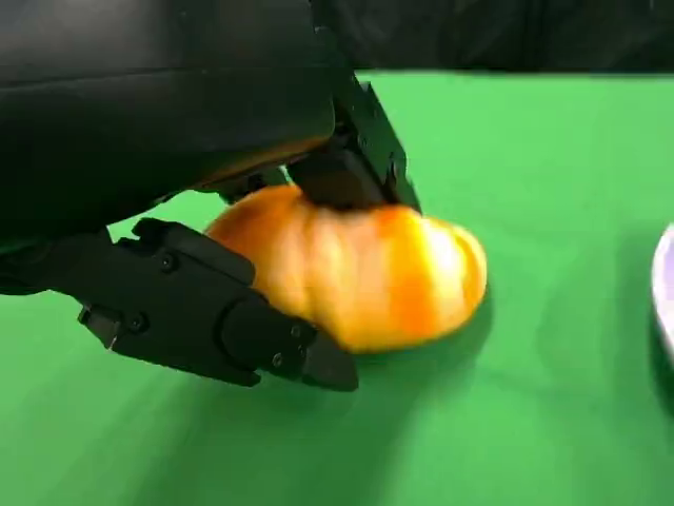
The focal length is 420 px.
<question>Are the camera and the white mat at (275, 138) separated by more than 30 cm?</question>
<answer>This image doesn't seem to have a white mat in it.</answer>
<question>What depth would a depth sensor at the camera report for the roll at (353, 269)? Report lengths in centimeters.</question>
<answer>approximately 12.1 cm</answer>
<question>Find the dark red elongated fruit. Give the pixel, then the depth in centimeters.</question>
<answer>No dark red elongated fruit in view, so I can't say.</answer>
